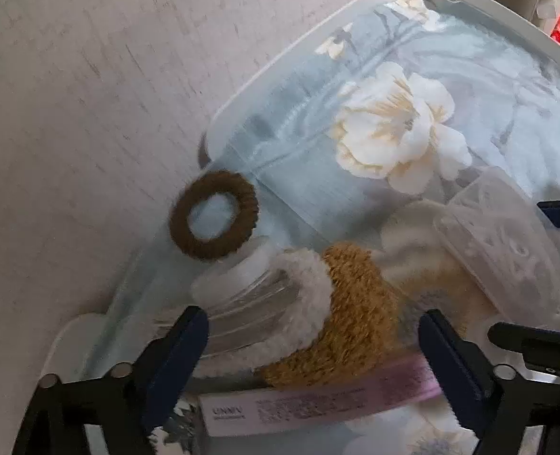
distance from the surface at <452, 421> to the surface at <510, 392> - 0.081 m
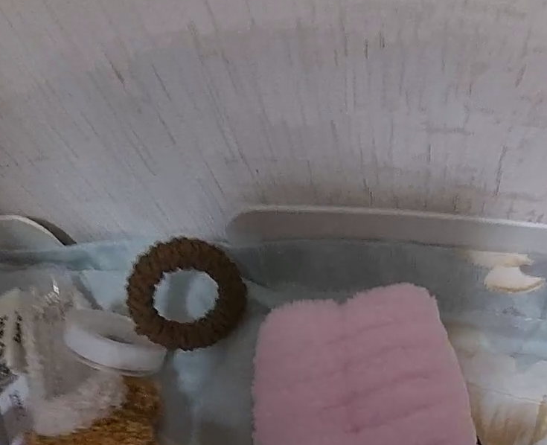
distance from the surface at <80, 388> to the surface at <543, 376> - 0.163 m
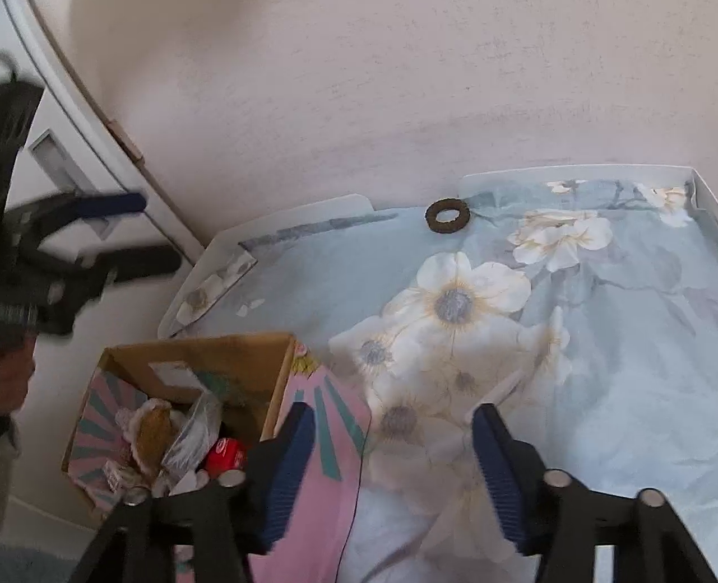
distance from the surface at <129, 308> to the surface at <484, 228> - 0.476 m
